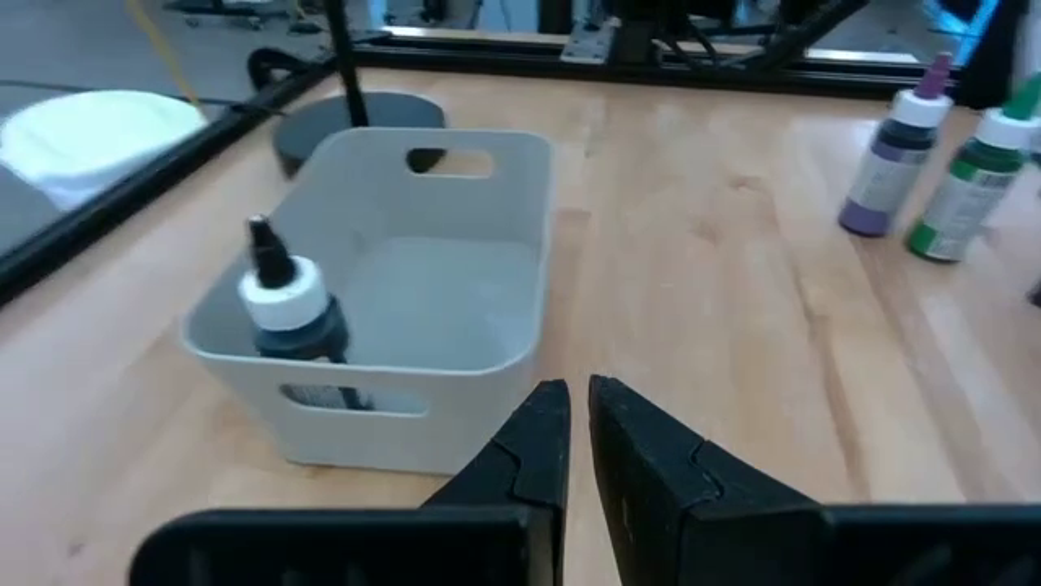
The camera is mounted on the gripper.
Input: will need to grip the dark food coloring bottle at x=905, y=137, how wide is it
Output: 3.3 cm
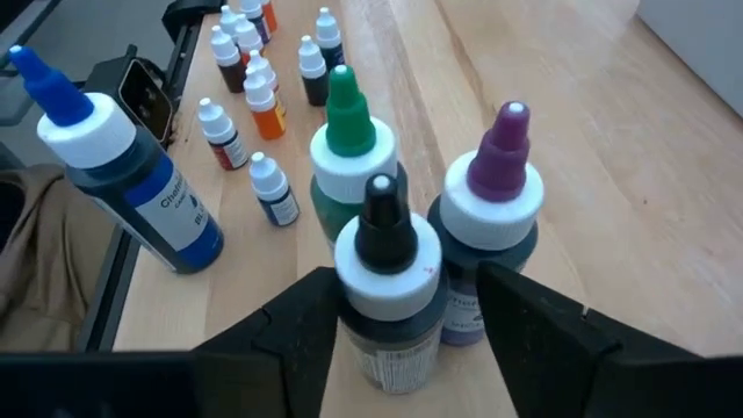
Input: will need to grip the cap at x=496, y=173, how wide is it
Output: 1.3 cm
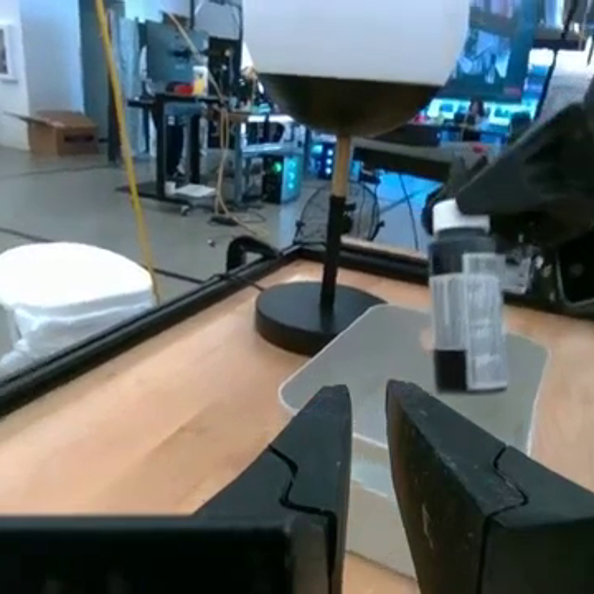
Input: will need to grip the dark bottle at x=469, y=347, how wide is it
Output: 3.4 cm
